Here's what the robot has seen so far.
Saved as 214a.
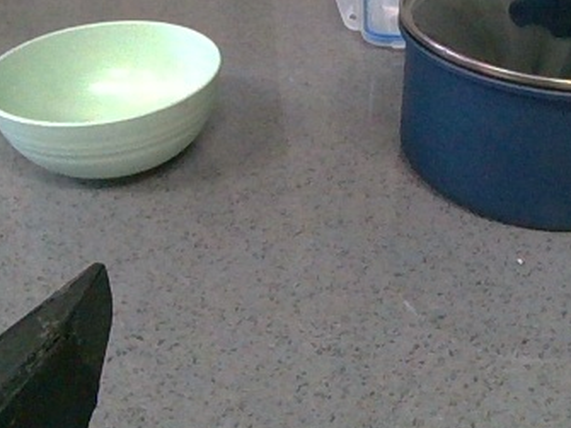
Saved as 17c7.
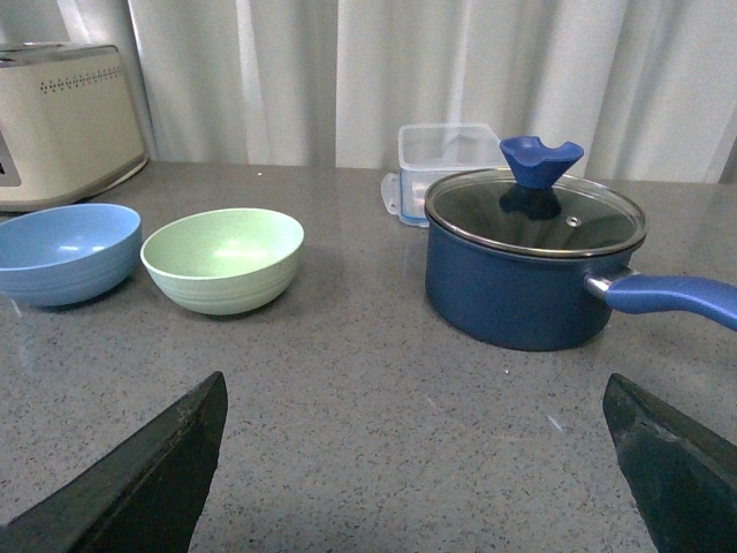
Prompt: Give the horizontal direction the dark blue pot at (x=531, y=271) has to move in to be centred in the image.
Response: Left

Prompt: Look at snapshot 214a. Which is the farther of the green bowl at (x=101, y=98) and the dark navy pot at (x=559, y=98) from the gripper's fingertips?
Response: The green bowl

